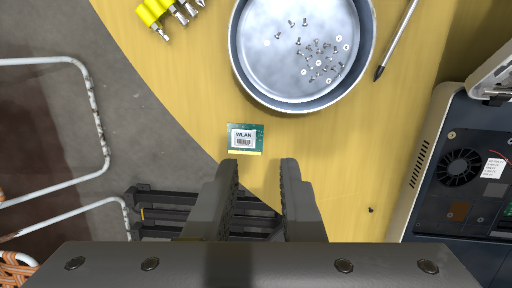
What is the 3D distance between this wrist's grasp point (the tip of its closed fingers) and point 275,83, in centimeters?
7.1

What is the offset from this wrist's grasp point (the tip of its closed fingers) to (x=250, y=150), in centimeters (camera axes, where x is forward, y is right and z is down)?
(5.2, -0.7, -1.2)

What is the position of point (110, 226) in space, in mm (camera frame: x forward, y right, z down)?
(1220, -692, 392)

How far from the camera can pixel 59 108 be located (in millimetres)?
1011

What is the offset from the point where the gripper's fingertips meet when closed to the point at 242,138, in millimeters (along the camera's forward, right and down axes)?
(47, -13, -22)

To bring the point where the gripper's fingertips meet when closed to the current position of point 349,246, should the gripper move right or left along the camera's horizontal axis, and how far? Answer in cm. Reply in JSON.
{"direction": "right", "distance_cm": 2.4}

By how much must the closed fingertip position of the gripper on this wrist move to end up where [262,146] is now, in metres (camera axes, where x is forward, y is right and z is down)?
(0.050, 0.003, -0.016)

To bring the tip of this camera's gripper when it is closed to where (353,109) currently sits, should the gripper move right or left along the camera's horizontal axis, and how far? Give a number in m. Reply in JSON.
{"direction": "right", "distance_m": 0.073}

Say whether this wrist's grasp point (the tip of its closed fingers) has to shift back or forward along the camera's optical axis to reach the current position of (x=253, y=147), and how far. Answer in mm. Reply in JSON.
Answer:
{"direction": "forward", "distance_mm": 49}

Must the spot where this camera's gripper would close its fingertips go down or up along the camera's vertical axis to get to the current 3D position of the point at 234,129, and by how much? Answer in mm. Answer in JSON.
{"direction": "up", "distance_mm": 30}

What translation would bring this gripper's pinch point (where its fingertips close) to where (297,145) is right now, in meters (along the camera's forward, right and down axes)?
(0.049, 0.032, -0.017)

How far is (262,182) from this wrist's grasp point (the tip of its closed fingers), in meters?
0.066

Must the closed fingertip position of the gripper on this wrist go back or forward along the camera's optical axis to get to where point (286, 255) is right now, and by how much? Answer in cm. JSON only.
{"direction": "back", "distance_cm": 9.4}

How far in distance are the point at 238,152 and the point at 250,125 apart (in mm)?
26

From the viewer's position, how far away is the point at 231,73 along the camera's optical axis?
193mm

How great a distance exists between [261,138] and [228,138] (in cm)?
2.7

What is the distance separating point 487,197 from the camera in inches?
7.87

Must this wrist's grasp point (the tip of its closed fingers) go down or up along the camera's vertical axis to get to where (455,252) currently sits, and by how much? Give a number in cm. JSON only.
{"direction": "down", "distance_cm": 7.3}

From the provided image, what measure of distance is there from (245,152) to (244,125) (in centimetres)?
2.4

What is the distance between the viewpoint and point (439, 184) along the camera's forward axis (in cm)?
19.8
